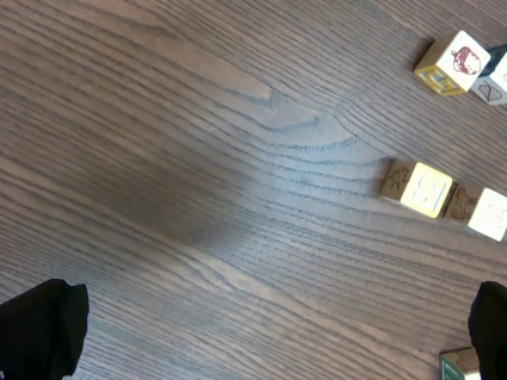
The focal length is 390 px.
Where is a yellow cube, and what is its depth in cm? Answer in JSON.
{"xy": [418, 185], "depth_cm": 26.0}
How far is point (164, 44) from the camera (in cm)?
25.6
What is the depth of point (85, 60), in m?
0.248
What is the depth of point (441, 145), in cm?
29.7
